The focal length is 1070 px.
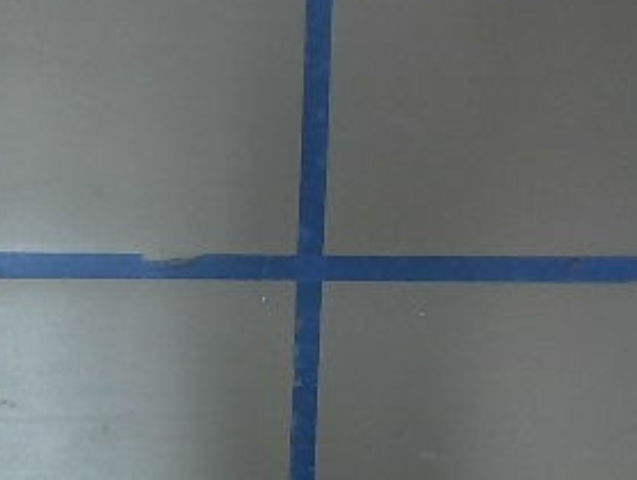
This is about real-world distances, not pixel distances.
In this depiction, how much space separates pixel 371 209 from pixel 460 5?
0.079 metres

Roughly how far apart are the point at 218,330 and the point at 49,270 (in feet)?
0.223

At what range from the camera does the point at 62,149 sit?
39.1 cm

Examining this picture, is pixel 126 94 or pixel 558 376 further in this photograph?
pixel 558 376

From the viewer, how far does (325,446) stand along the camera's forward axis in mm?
415

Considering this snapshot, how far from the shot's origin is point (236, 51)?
0.396 meters

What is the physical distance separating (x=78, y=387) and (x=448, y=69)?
0.596 ft

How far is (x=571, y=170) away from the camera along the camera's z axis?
1.366 feet

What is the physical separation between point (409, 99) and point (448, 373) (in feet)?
0.344

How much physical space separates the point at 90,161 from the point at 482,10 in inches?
6.01

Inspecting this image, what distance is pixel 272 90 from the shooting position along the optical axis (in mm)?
399

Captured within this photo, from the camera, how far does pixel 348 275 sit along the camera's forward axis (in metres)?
0.410

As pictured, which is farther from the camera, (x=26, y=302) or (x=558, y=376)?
(x=558, y=376)

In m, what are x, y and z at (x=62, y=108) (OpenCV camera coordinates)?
(-0.094, -0.049, 0.390)

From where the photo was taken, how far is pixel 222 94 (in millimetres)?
397

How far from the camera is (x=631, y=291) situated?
0.424m

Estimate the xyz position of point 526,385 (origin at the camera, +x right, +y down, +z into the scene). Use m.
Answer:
(0.079, 0.056, 0.423)

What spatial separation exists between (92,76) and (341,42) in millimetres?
92

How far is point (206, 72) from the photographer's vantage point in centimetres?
39.6

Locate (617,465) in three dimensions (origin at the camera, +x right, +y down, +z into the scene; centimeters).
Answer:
(11.6, 8.8, 43.0)
